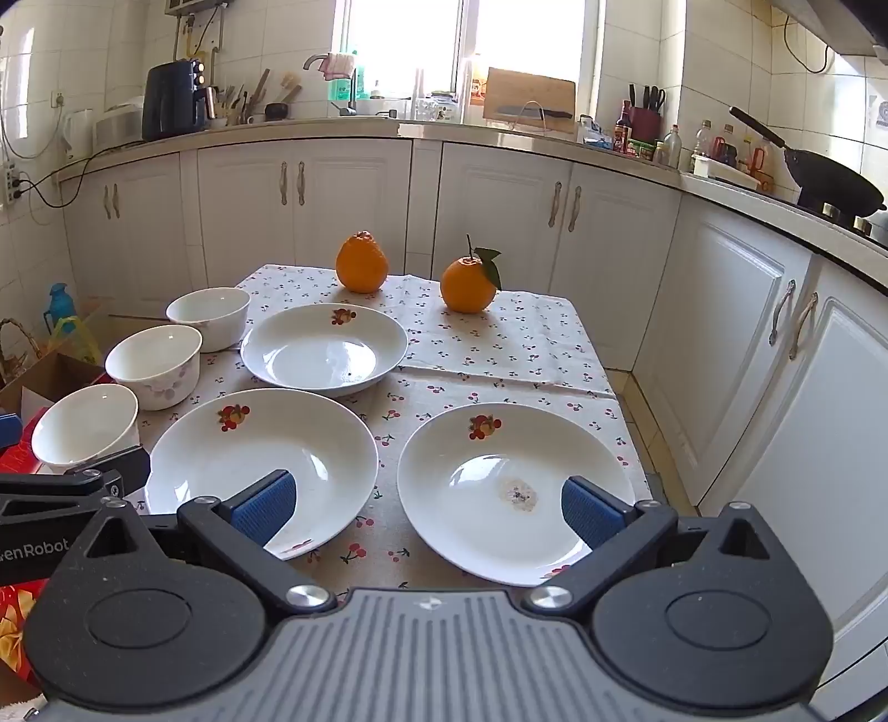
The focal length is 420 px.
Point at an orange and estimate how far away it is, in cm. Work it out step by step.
Location: (362, 264)
Edge pixels: (344, 242), (377, 291)
Apparent size = √((377 - 344)² + (291 - 242)²) = 59 px
Real size ≈ 9.1 cm
Distance = focal length · real size / apparent size = 420 · 9.1 / 59 = 64.8 cm
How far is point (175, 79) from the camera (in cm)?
94.9
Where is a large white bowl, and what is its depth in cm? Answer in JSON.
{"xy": [238, 437], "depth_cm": 33.1}
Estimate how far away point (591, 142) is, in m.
1.297
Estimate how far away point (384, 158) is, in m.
1.089
